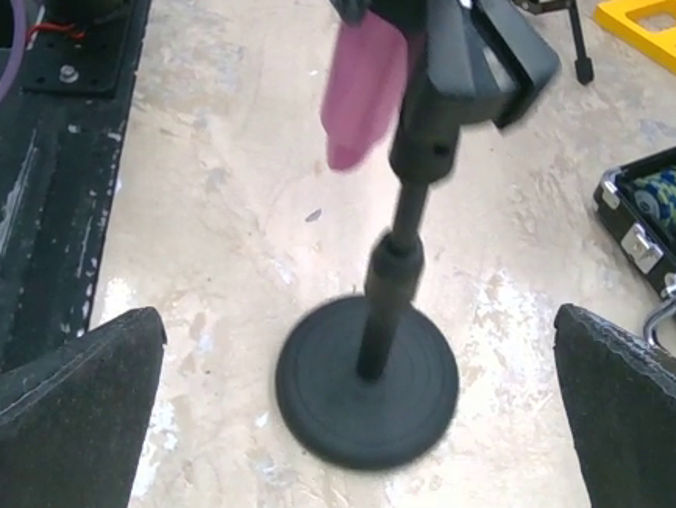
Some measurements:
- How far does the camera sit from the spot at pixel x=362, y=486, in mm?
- 380 mm.
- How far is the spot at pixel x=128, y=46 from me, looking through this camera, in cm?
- 56.0 cm.
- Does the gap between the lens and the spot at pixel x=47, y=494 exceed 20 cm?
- No.
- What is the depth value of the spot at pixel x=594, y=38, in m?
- 0.607 m.
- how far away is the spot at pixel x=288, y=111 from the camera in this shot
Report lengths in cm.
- 53.5 cm.
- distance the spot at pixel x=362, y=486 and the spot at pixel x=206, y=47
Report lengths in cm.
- 37.9 cm.
